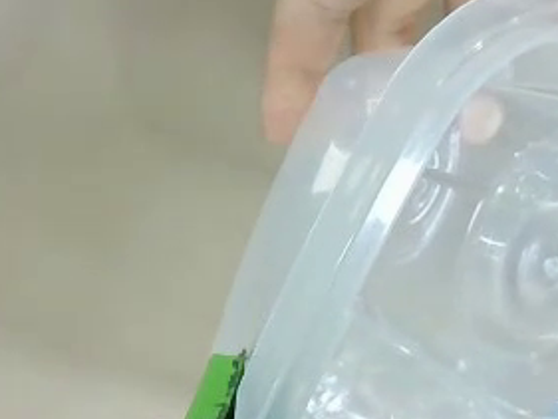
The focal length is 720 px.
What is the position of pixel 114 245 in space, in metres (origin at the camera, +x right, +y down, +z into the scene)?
(-0.074, 0.016, 0.320)

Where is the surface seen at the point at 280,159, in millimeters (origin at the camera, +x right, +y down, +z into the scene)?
(1, -22, 326)

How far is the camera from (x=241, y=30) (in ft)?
0.997

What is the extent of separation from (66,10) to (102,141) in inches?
2.32

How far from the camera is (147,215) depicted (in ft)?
1.049

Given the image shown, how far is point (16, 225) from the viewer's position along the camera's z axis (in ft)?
1.003

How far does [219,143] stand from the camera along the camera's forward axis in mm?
317

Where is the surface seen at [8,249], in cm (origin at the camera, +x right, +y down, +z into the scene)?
(-12.1, 1.8, 30.8)

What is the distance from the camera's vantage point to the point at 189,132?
0.312 metres

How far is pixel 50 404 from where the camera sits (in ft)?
1.108

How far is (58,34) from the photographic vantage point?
0.285m

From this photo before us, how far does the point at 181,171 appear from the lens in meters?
0.317

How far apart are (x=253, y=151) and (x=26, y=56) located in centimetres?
10.8

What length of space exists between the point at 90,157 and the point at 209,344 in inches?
4.34

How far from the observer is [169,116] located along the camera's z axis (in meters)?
0.308
